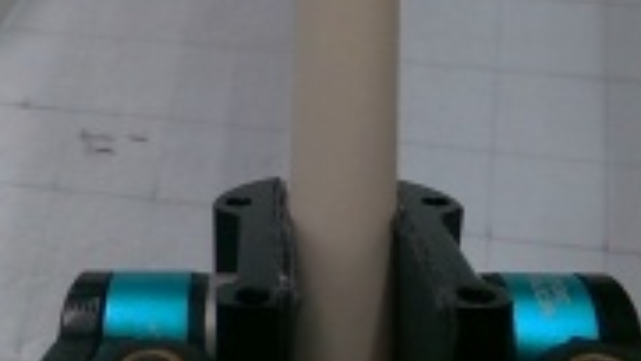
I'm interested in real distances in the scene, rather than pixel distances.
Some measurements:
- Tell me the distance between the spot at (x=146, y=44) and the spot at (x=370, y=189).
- approximately 109 mm
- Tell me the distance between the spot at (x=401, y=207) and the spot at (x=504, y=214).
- approximately 77 mm
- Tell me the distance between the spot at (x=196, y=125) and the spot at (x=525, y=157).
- approximately 73 mm
